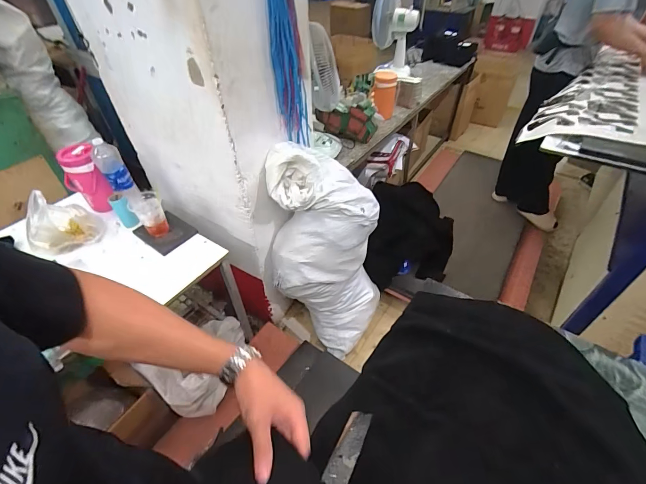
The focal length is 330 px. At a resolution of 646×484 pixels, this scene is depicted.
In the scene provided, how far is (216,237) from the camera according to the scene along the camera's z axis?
4.986ft

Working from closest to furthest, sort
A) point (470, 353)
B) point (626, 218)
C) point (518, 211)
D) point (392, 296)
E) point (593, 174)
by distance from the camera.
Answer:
point (470, 353)
point (626, 218)
point (392, 296)
point (518, 211)
point (593, 174)

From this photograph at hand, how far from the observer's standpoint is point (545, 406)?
0.475 metres

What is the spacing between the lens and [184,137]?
1220mm

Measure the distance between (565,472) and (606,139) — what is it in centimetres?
100.6

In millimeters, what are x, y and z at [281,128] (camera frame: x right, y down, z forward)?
(-154, -425, 1237)

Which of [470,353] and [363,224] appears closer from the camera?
[470,353]

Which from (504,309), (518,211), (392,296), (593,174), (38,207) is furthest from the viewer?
(593,174)

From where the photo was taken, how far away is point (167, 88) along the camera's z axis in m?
1.064

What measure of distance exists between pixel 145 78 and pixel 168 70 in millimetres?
139

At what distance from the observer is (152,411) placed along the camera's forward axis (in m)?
1.373

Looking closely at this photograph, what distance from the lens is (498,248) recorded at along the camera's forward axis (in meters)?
1.960

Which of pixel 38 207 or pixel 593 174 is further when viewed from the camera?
pixel 593 174

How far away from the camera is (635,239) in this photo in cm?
129.4

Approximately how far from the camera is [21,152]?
1915 millimetres

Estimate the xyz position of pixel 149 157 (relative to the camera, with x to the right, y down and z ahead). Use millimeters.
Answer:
(-743, -365, 1423)

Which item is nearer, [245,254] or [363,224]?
[363,224]

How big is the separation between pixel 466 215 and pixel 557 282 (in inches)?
24.60

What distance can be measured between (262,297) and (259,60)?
42.15 inches

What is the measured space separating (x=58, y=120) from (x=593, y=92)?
9.686 ft

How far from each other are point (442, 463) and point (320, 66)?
1.632 metres

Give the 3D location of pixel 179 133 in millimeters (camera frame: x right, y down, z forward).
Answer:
(-528, -400, 1220)

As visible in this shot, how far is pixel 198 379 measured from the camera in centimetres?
127.1
